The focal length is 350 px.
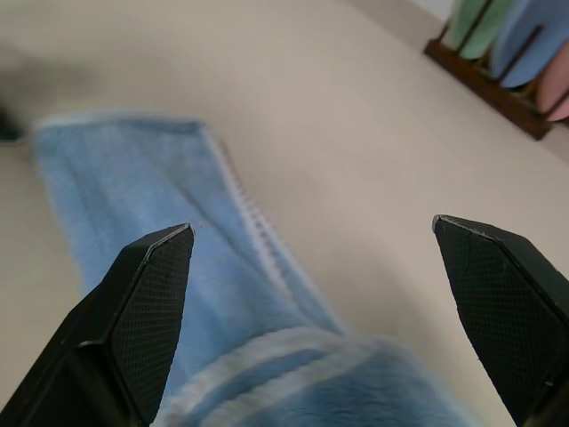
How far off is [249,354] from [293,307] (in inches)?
1.35

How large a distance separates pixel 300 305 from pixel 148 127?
0.163 meters

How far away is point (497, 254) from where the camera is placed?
0.242 ft

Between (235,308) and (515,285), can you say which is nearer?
(515,285)

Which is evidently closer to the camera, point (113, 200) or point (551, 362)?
point (551, 362)

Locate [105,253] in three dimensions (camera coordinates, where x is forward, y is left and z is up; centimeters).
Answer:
(17.8, 8.9, -2.1)

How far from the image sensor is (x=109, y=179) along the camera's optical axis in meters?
0.209

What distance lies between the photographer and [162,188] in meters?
0.213

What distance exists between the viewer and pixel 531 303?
6.4 centimetres

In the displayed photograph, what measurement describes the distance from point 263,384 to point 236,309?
0.118 ft

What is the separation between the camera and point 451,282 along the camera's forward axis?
0.314 feet

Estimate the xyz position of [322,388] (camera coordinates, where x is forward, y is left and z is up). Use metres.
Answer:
(0.148, -0.018, -0.075)

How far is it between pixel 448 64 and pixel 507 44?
6.8 centimetres

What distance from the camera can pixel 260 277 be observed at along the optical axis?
0.186 meters

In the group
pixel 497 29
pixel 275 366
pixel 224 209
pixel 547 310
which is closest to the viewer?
pixel 547 310

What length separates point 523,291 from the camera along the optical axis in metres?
0.066

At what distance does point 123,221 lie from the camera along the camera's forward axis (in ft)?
0.628

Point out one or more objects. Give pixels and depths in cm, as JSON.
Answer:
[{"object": "towel", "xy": [159, 195], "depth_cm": 20.9}]
